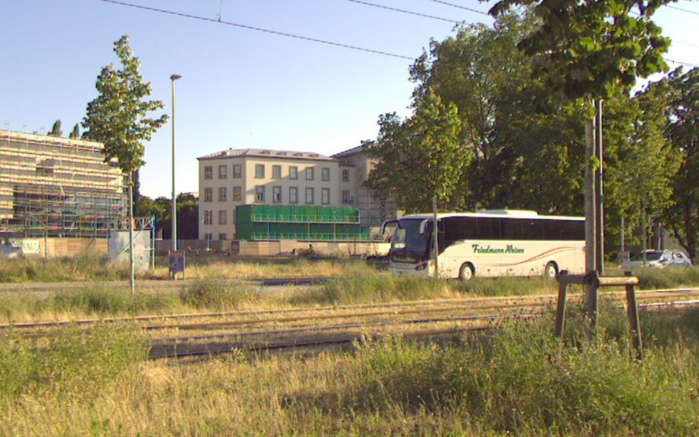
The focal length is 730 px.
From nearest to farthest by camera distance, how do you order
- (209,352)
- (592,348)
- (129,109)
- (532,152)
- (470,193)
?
(592,348) → (209,352) → (129,109) → (532,152) → (470,193)

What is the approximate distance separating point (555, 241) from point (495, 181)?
66.4 ft

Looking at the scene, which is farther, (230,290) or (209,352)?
(230,290)

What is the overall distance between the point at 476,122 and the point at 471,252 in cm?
3101

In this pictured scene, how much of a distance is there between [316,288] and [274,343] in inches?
417

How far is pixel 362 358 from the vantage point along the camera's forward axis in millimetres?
8075

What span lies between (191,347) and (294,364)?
167cm

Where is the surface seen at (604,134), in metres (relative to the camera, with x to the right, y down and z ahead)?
(15.27, -4.94, 47.85)

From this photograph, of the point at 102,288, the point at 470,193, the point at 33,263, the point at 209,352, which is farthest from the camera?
the point at 470,193

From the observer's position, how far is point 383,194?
236ft

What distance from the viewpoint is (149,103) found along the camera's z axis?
1715 cm

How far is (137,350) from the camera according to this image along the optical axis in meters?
7.32

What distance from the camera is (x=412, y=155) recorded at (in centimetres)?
2347

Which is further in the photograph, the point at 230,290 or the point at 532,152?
the point at 532,152

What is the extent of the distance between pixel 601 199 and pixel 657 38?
46943 millimetres

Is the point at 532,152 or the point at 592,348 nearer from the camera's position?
the point at 592,348

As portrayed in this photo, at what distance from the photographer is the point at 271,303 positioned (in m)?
16.2

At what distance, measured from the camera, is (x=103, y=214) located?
37425 mm

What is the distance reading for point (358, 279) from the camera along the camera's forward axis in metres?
18.4

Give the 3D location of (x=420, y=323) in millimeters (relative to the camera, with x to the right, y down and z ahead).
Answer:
(1139, 1696, 12574)

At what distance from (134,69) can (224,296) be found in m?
5.67

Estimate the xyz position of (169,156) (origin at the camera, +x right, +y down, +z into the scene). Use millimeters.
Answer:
(-7920, -2623, 31258)

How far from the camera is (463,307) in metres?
15.5
